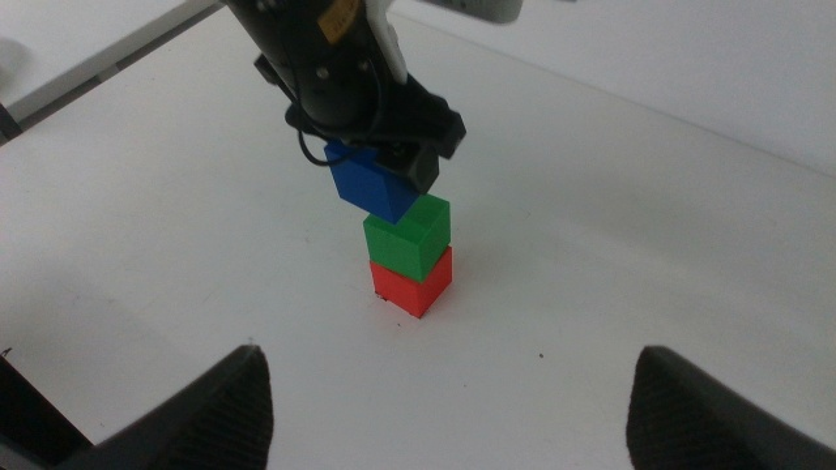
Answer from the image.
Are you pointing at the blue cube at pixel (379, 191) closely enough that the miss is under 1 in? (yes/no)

no

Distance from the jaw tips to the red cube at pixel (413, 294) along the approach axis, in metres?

0.345

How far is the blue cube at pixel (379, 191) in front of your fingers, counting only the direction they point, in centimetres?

27.2

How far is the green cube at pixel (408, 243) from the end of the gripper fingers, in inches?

12.9

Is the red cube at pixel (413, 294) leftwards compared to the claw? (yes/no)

yes

